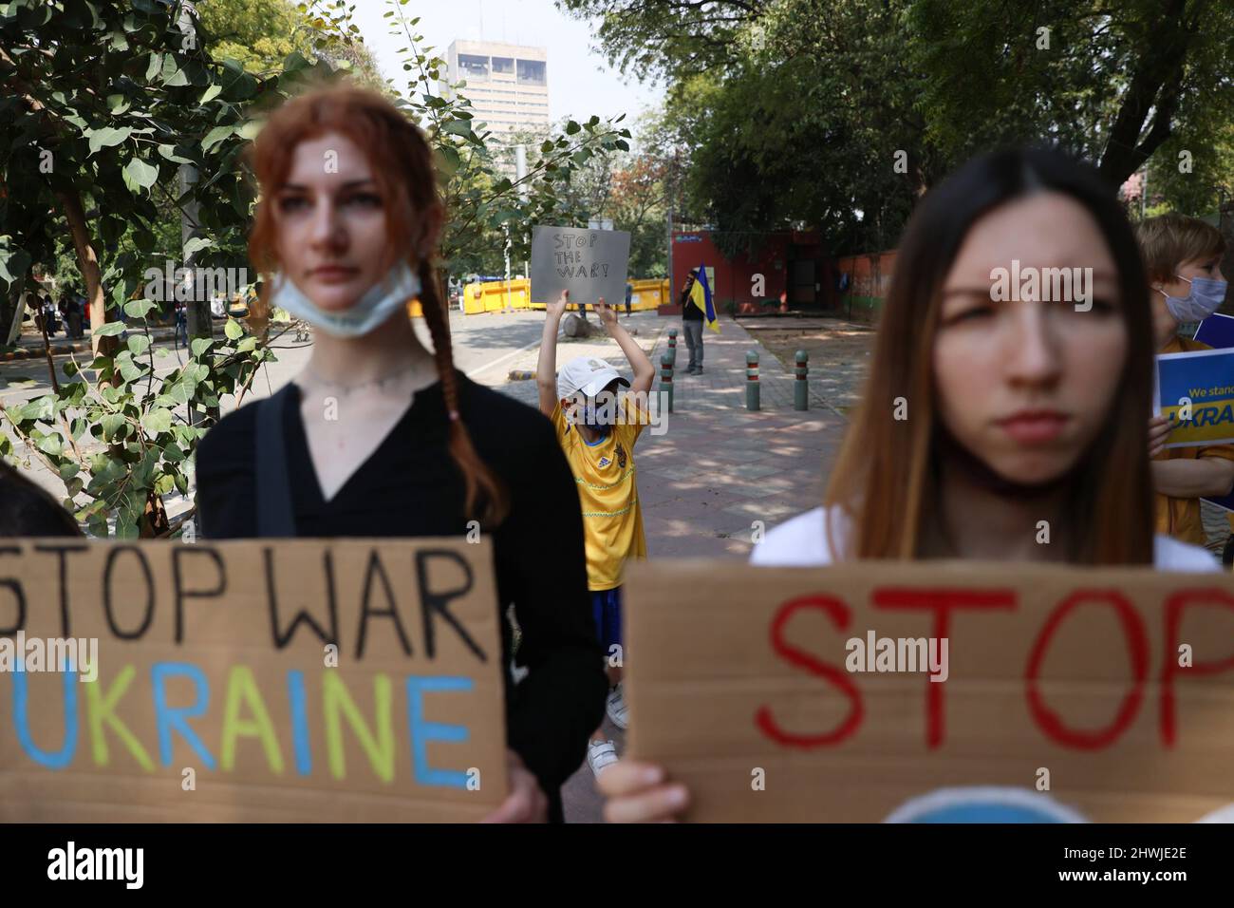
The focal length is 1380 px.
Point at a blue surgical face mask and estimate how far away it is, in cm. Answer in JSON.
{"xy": [357, 312], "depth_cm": 140.1}
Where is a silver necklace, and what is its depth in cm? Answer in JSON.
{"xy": [362, 385], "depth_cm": 144.2}
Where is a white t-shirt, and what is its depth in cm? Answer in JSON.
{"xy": [817, 553], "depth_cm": 130.2}
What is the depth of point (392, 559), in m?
1.27
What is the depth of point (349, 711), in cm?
129.7
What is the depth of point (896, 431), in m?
1.25
